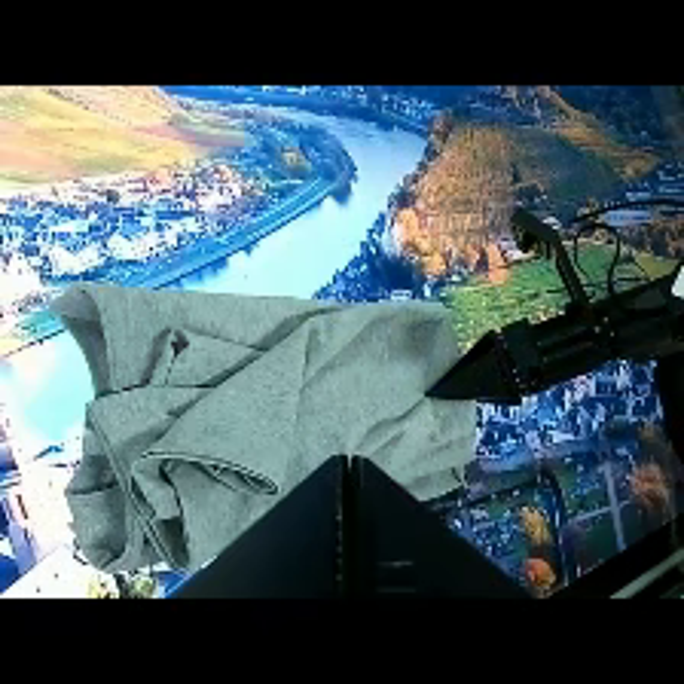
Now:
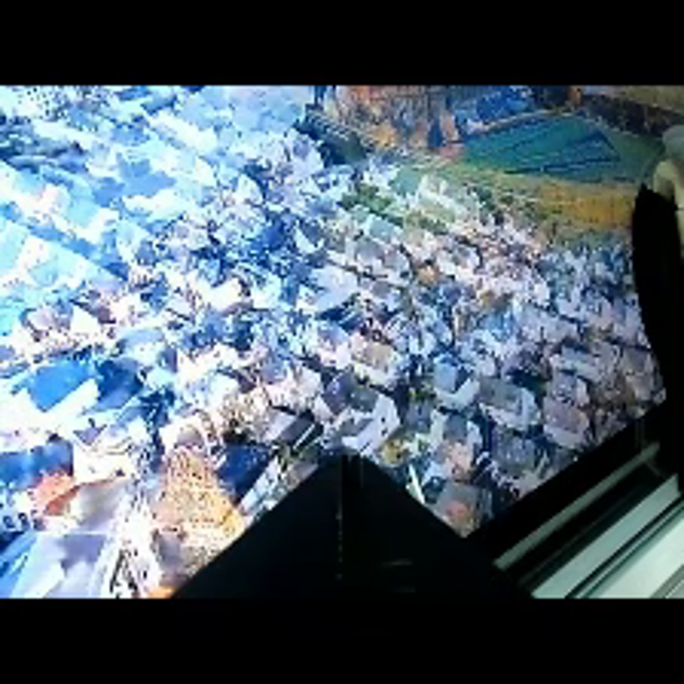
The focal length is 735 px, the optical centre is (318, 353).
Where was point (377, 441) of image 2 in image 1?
hidden
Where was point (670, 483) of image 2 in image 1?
out of view
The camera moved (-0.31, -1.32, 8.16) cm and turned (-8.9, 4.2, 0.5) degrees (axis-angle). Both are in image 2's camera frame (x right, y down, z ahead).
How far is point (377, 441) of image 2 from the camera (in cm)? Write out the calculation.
Match in image 1: hidden, so can't triangulate
Depth ≈ 56.2 cm
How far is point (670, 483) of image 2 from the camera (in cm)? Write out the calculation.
Match in image 1: out of view, so can't triangulate
Depth ≈ 79.6 cm
